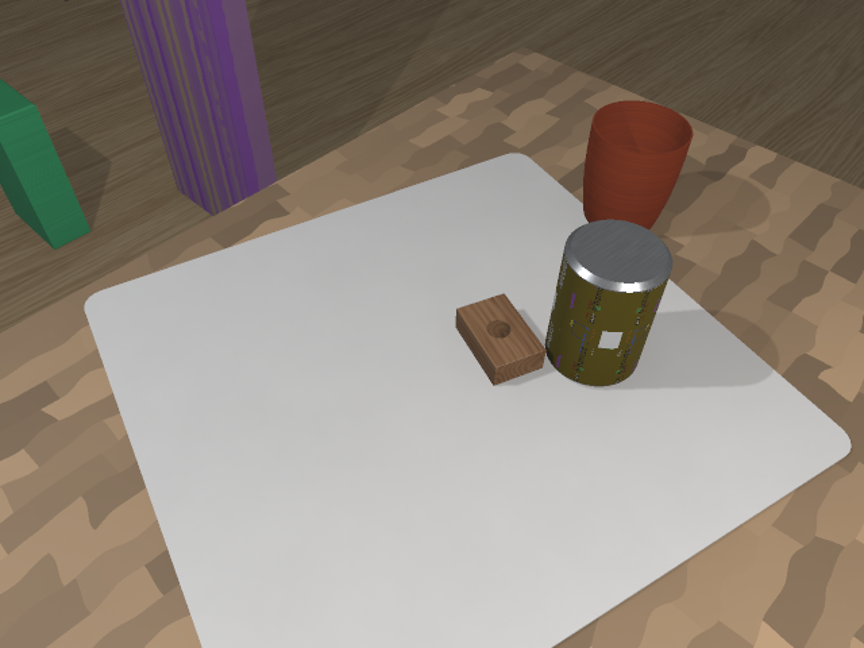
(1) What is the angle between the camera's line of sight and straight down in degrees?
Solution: 43 degrees
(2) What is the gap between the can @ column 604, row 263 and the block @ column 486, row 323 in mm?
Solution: 6 millimeters
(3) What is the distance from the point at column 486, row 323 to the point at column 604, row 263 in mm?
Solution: 116 millimeters
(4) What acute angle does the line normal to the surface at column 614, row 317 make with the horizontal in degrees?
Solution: 0 degrees
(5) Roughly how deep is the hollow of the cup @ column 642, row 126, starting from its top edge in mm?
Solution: 92 millimeters
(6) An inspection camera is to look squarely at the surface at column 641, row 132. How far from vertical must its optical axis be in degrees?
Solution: 88 degrees
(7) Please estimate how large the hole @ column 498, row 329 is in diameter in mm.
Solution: 19 millimeters
